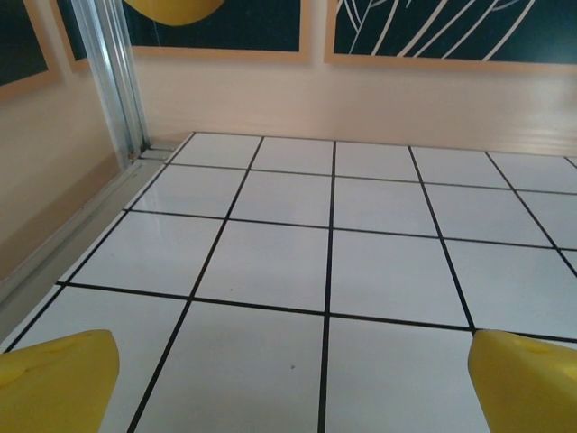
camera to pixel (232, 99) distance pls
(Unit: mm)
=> 480 mm
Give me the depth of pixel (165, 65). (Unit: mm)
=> 465 mm
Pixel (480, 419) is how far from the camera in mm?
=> 194 mm
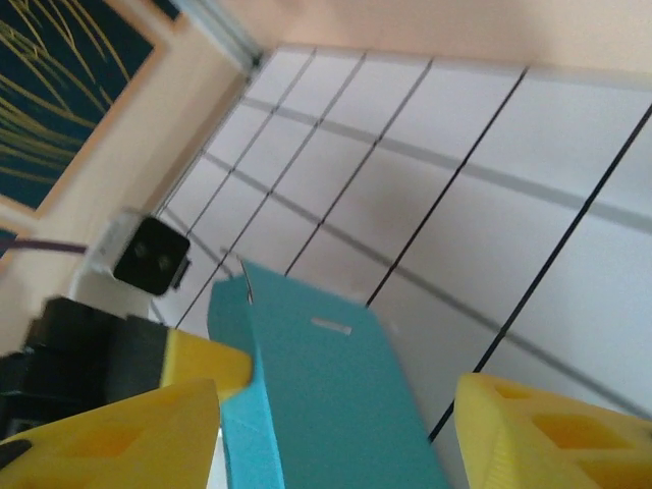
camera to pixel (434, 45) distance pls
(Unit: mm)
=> 380 mm
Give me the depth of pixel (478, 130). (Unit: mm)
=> 335 mm
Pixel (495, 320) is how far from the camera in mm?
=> 265 mm
